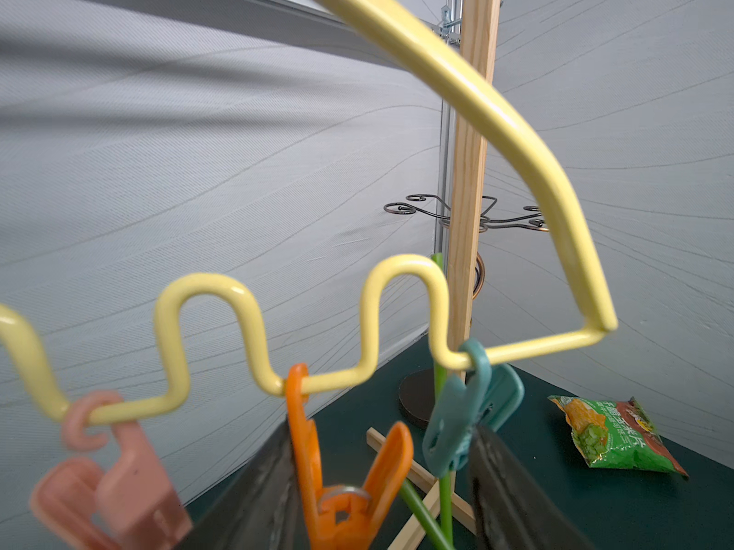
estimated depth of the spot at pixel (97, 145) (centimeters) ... 30
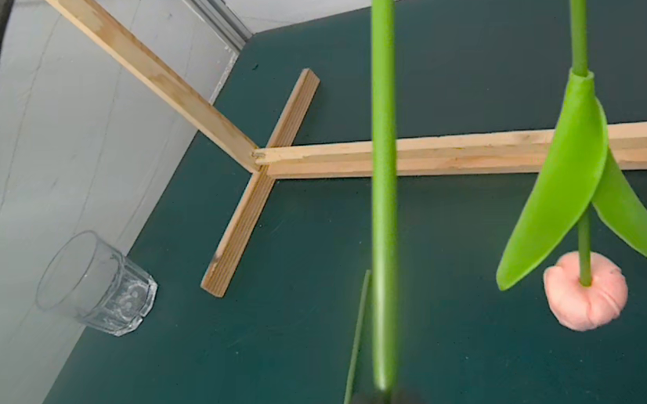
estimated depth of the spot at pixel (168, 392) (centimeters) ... 54
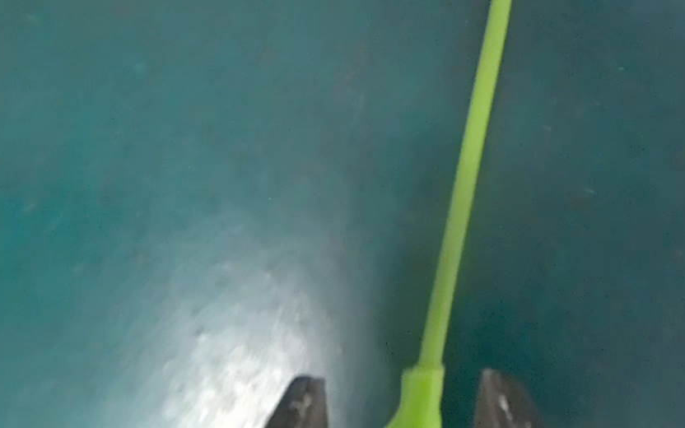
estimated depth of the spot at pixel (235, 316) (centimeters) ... 14
